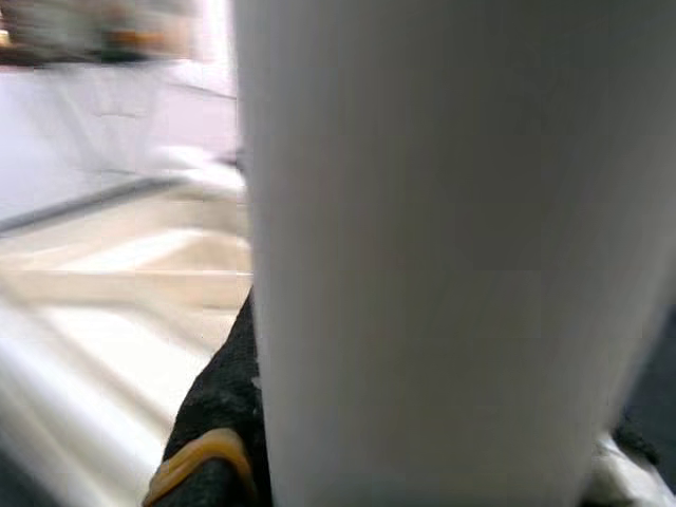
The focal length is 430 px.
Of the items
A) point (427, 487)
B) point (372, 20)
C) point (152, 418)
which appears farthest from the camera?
point (152, 418)

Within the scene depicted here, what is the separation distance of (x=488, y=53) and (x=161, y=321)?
36.6 cm

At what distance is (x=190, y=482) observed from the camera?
6.2 centimetres

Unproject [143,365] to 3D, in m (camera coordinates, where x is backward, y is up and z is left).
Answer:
(-0.321, -0.086, 0.149)

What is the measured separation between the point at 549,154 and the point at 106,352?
0.362m

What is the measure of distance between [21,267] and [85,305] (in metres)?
0.090

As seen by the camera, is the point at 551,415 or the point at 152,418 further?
the point at 152,418

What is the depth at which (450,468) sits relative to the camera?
62mm

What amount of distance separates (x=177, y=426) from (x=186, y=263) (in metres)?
0.420

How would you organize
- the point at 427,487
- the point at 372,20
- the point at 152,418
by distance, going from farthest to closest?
the point at 152,418 → the point at 427,487 → the point at 372,20

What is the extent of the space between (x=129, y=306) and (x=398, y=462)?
381mm

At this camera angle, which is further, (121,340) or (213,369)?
(121,340)

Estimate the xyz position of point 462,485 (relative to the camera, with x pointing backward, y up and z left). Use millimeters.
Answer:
(-63, -35, -18)

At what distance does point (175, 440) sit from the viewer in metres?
0.067

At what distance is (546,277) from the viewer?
0.166 ft

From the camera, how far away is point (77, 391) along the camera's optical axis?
0.918 ft

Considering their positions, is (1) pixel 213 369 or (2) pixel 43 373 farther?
(2) pixel 43 373

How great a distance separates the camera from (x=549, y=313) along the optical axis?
0.172 feet

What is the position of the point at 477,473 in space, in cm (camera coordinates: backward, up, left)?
(-6.3, -3.3, -2.0)

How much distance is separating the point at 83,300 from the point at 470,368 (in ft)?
1.379

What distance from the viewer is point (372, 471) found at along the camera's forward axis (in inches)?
2.52

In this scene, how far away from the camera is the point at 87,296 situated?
39.7cm

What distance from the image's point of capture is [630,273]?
0.174 ft
